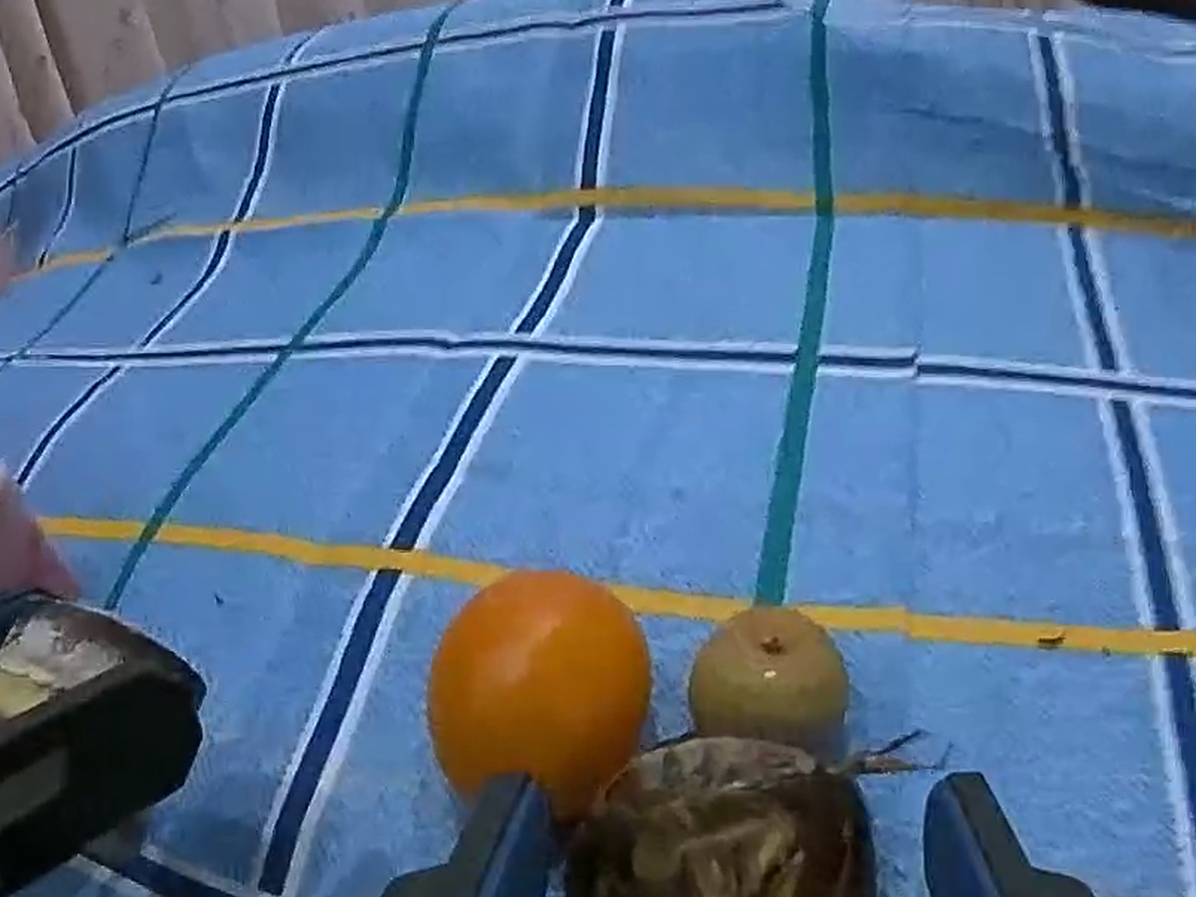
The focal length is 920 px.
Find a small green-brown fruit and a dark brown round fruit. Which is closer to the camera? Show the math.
Small green-brown fruit: at (769, 674), depth: about 13.5 cm
Dark brown round fruit: at (721, 896), depth: about 10.8 cm
Compare the depths: 10.8 < 13.5
Closer to the camera: dark brown round fruit
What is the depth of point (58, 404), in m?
0.249
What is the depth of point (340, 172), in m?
0.312
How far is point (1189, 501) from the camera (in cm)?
17.9
